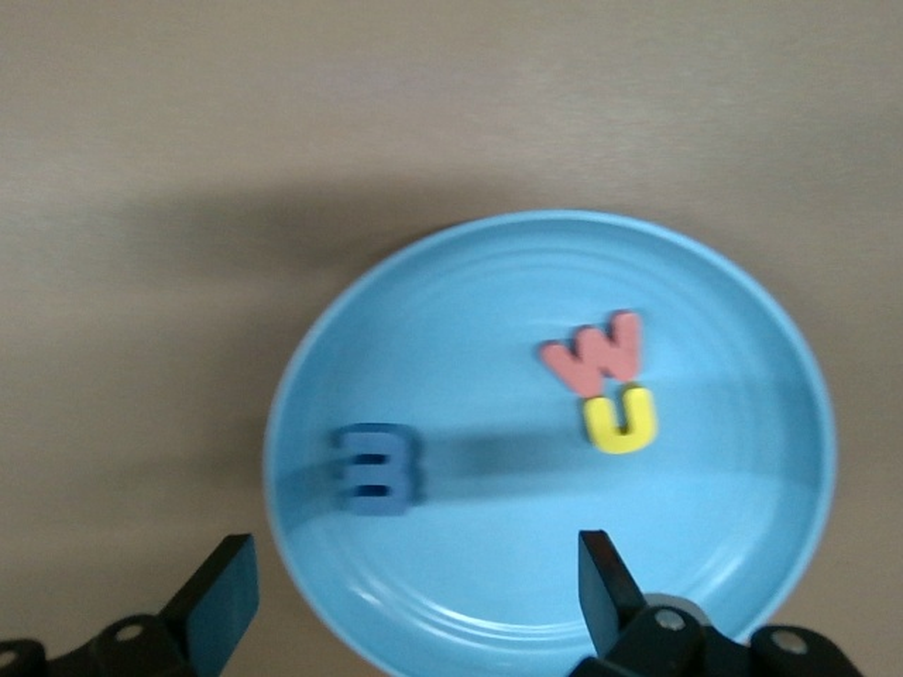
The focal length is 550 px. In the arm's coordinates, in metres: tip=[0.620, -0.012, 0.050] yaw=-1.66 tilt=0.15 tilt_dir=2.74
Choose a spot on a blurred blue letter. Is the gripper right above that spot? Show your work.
Blurred blue letter: pixel (377, 470)
Spot straight below the gripper: (431, 462)
Error right in the image ≈ -0.020 m
Error up in the image ≈ -0.001 m
Image right, in the arm's axes = (cos(yaw), sin(yaw)) = (cos(-1.66), sin(-1.66)) = (-0.089, -0.996)
Image up, in the arm's axes = (-sin(yaw), cos(yaw)) = (0.996, -0.089)
Move = error right · image right + error up · image up = -0.020 · (-0.089, -0.996) + (-0.001) · (0.996, -0.089) = (0.001, 0.020) m
New position = tip + move = (0.620, -0.012) + (0.001, 0.020) = (0.621, 0.008) m
Length of the move = √(0.001² + 0.020²) = 0.02002 m
Lined up (within 0.02 m)? 0.02002 ≥ 0.02, so no
